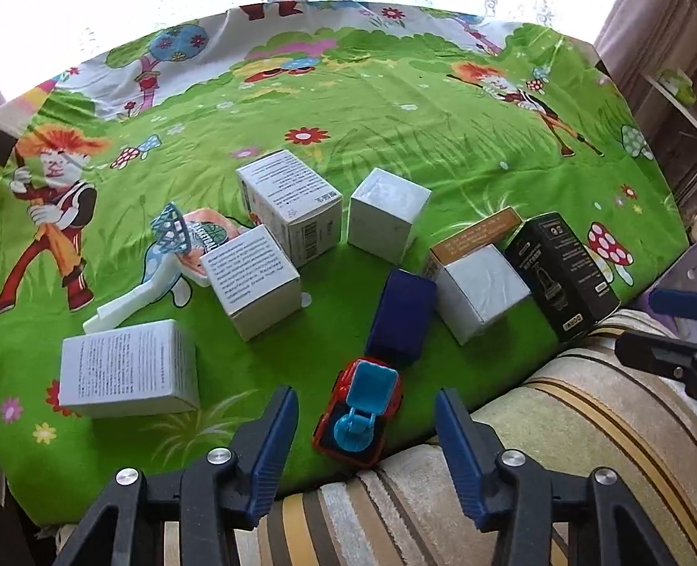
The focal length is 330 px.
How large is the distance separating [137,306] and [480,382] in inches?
8.84

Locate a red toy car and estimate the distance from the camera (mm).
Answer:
(358,410), 132 mm

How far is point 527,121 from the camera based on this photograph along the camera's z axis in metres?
0.348

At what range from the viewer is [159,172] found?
0.862 ft

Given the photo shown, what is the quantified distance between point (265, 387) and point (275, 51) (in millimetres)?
495

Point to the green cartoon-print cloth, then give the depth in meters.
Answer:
(424, 113), 0.324 meters

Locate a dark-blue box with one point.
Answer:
(403,314)

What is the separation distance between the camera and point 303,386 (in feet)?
0.575

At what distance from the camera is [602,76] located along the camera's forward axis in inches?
12.96

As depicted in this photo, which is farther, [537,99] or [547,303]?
[537,99]

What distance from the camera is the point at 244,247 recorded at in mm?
168

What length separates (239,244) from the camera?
168mm

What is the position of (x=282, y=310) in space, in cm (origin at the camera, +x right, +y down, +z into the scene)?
(-3.7, 1.5, 18.2)

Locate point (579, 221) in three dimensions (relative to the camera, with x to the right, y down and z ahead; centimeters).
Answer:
(22.1, -6.3, 25.8)

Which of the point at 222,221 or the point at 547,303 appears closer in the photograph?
the point at 547,303

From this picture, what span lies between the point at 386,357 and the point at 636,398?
0.475ft

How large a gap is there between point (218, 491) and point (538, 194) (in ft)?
1.066

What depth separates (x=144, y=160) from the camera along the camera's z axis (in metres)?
0.274

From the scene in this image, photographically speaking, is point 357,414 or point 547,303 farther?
point 547,303

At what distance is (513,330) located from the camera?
19.8cm
